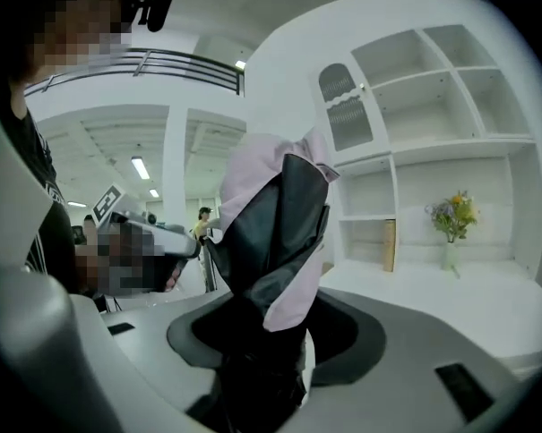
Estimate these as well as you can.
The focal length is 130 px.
1. Please tell me whether point (x=170, y=252) or point (x=288, y=97) is farther from the camera. Reply in plain English.
Looks like point (x=288, y=97).
2. What's the camera depth reading for point (x=166, y=148) (inches)? Reply in plain English.
I'd say 43.1 inches.
3. Calculate the distance from point (x=166, y=148) to point (x=372, y=154). (in inches) Reply in plain English.
My estimate is 66.1 inches.
4. Let me know the depth of point (x=164, y=153). (in inches) Reply in plain English.
That's 42.9 inches.
5. farther from camera: point (x=222, y=160) than point (x=372, y=154)? (yes/no)
Yes.
